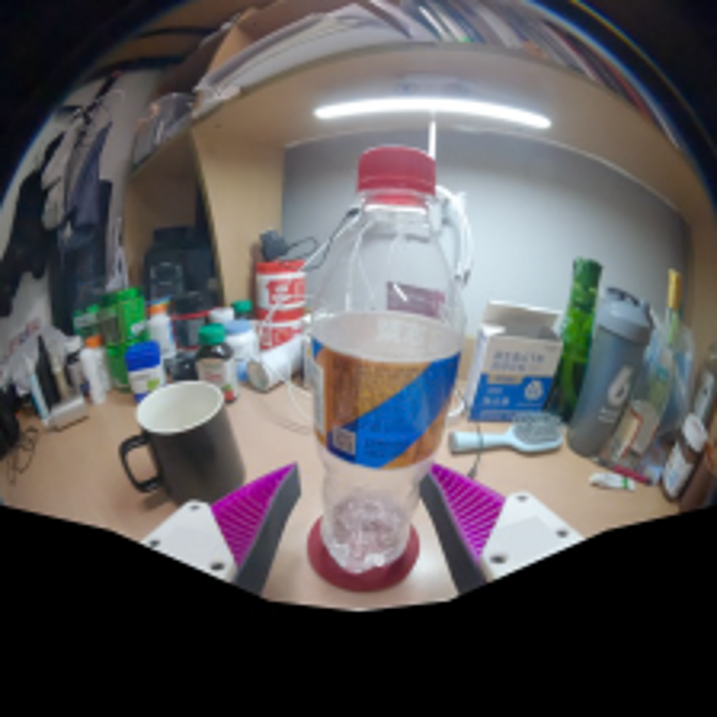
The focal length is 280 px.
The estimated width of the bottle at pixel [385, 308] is 5.0 cm.
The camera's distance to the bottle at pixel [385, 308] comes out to 8.6 cm.
